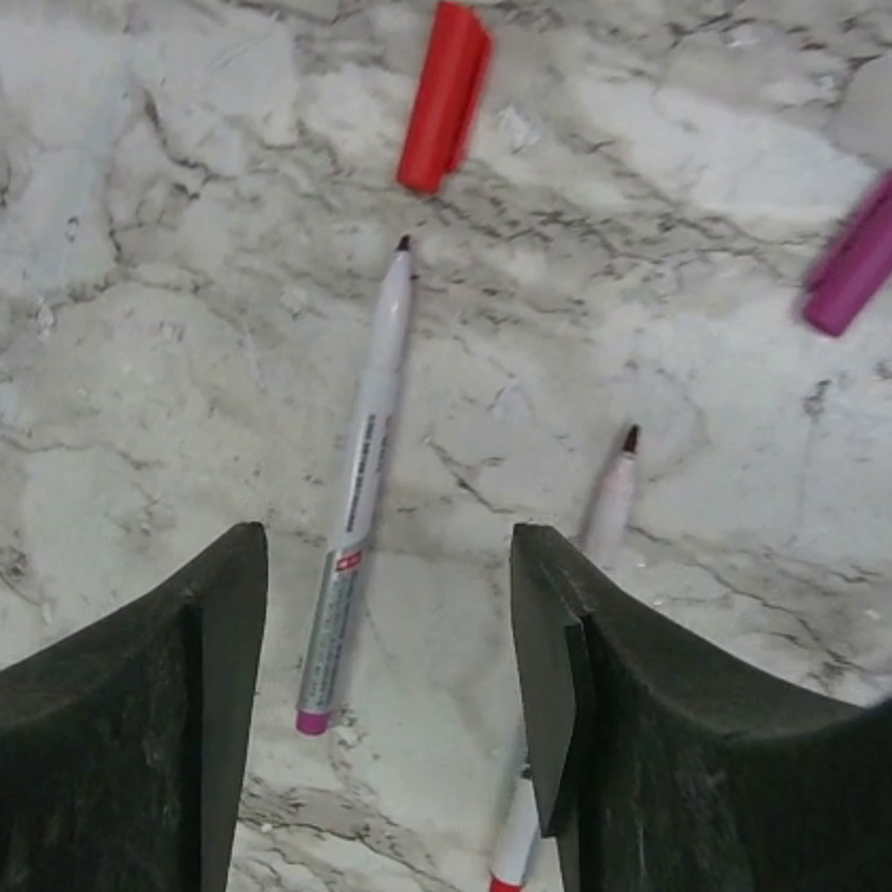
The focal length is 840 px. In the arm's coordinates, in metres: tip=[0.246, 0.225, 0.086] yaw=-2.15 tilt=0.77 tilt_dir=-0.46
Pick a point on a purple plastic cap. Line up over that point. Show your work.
Purple plastic cap: pixel (311, 724)
Spot straight below the gripper: (425, 475)
Error right in the image ≈ -0.030 m
Error up in the image ≈ -0.066 m
Image right, in the arm's axes = (cos(yaw), sin(yaw)) = (cos(-2.15), sin(-2.15)) = (-0.547, -0.837)
Image up, in the arm's axes = (-sin(yaw), cos(yaw)) = (0.837, -0.547)
Move = error right * image right + error up * image up = -0.030 * (-0.547, -0.837) + (-0.066) * (0.837, -0.547) = (-0.039, 0.061) m
New position = tip + move = (0.246, 0.225) + (-0.039, 0.061) = (0.207, 0.286) m
Distance to move = sqrt((-0.039)^2 + 0.061^2) = 0.072 m
Lined up before the move (within 0.02 m)? 0.072 >= 0.02, so no
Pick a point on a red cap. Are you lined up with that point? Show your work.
Red cap: pixel (458, 43)
Spot straight below the gripper: (425, 475)
Error right in the image ≈ 0.010 m
Error up in the image ≈ 0.102 m
Image right, in the arm's axes = (cos(yaw), sin(yaw)) = (cos(-2.15), sin(-2.15)) = (-0.547, -0.837)
Image up, in the arm's axes = (-sin(yaw), cos(yaw)) = (0.837, -0.547)
Move = error right * image right + error up * image up = 0.010 * (-0.547, -0.837) + 0.102 * (0.837, -0.547) = (0.080, -0.064) m
New position = tip + move = (0.246, 0.225) + (0.080, -0.064) = (0.326, 0.161) m
Distance to move = sqrt(0.080^2 + (-0.064)^2) = 0.102 m
Lined up (within 0.02 m)? 0.102 >= 0.02, so no
